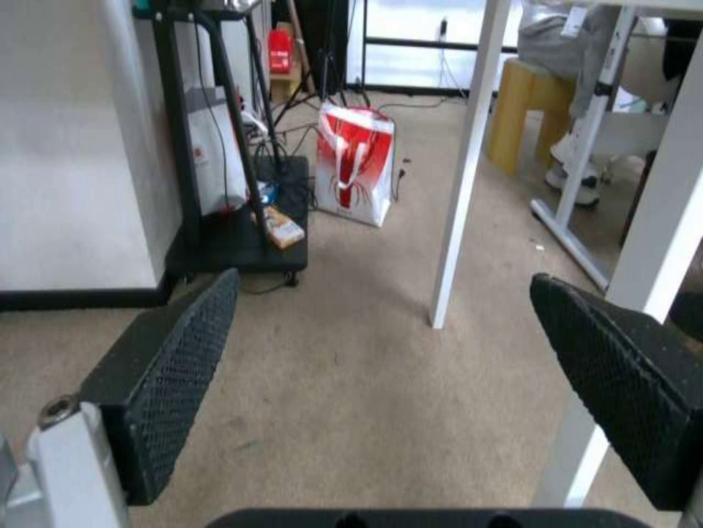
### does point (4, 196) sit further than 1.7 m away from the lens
No

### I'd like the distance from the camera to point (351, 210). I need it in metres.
1.407 m

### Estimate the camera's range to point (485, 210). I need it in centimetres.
156.5 cm

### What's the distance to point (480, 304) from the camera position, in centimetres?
111.2 cm

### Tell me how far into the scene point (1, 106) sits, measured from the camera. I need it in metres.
0.759 m

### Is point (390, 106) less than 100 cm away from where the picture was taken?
No

